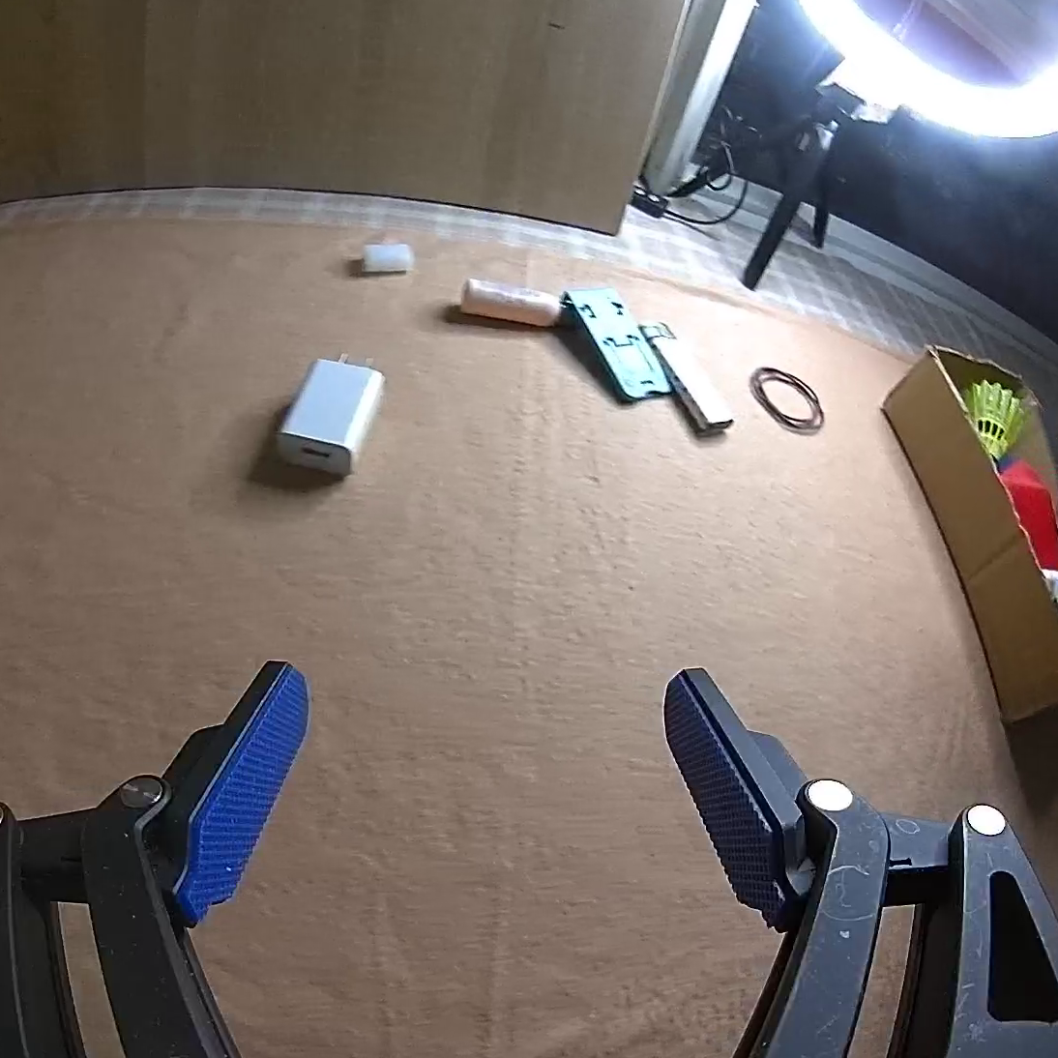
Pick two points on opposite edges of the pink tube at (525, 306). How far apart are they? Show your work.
True size ~ 5.9 cm
Edges: (460, 296), (562, 313)
Size in pixels = sqrt((562 - 460)**2 + (313 - 296)**2) = 103 px
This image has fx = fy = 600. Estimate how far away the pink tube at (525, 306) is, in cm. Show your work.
Depth = focal length * true size / size in pixels = 600 * 5.9 / 103 = 34.4 cm
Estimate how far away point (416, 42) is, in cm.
30.7
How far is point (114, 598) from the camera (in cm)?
21.0
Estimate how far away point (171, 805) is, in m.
0.067
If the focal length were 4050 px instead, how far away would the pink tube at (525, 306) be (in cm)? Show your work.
Depth = focal length * true size / size in pixels = 4050 * 5.9 / 103 = 232.0 cm
